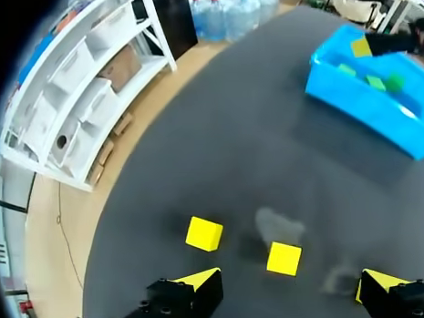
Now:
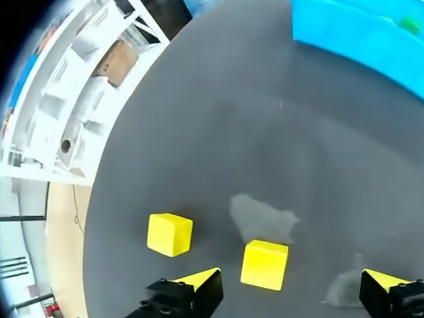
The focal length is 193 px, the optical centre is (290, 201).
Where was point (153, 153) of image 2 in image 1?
[187, 167]
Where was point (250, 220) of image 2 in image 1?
[270, 228]
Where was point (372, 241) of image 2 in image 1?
[357, 246]
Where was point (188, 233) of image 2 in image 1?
[218, 235]
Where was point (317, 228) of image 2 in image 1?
[319, 235]
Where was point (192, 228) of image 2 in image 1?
[222, 231]
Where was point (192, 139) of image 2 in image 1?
[225, 162]
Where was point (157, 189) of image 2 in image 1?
[190, 197]
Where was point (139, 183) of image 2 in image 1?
[171, 190]
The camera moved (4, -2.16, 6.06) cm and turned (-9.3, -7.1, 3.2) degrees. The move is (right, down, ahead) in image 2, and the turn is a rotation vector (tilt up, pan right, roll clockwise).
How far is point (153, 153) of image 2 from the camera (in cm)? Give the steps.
Match in image 1: (187, 167)
Lens distortion: too large to triangulate
Depth by eye ≈ 16.5 cm
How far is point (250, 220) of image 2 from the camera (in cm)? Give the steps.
Match in image 1: (270, 228)
Lens distortion: small
Without the rotation = (270, 228) rotated by (9.3, 7.1, -3.2) degrees = (295, 197)
Parallax in x = 295 - 250 = 45 px
Pixels from centre = 295 - 290 = 5 px
Depth = (focal length × move right - pixels from centre × move ahead) / parallax = (193 × 4 - 5 × 6.06) / 45 = (772 - 30.3) / 45 = 741.7 / 45 = 16.5 cm
